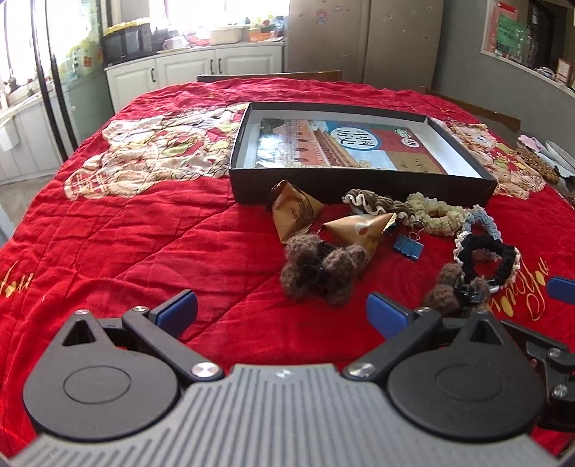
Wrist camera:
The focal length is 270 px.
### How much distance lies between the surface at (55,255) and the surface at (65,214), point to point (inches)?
2.8 in

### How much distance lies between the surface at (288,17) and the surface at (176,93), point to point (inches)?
38.6 in

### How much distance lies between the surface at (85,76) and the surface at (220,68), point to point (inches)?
44.3 in

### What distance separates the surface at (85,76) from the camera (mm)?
1390 mm

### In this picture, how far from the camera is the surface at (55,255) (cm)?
21.0 cm

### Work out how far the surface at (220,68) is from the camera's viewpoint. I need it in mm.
1580 mm

